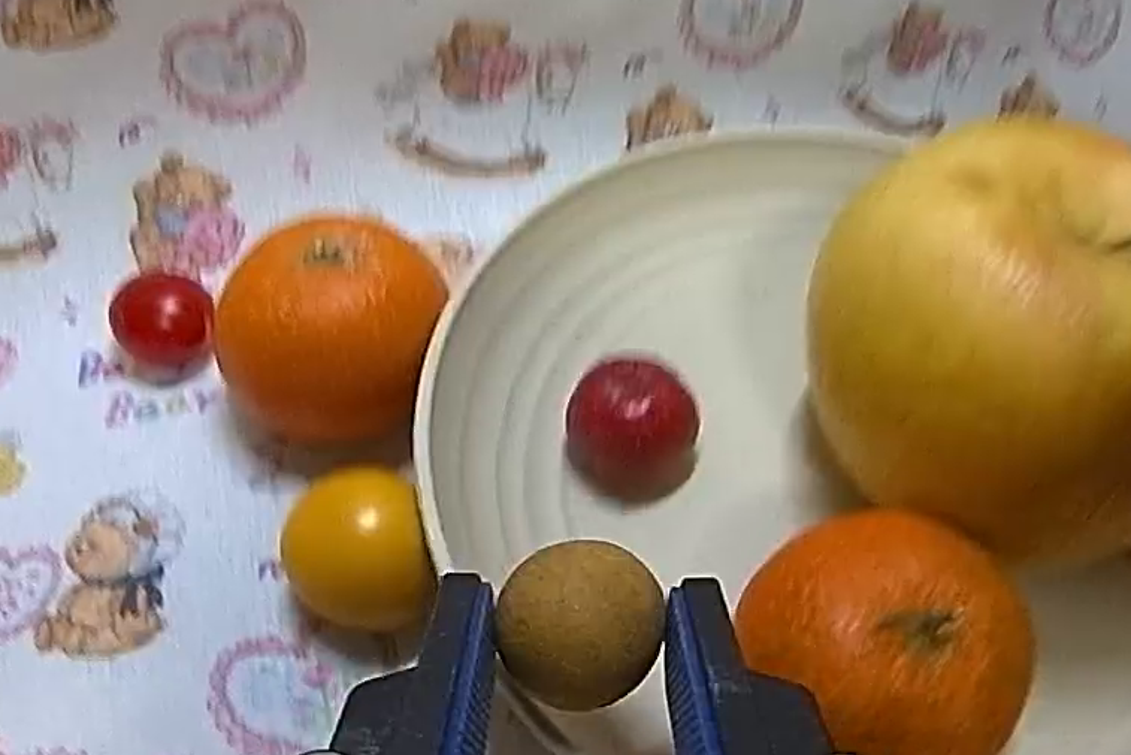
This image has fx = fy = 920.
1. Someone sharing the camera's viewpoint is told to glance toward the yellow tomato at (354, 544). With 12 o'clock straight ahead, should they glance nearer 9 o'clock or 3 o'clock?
9 o'clock
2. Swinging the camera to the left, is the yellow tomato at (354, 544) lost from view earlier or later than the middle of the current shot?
later
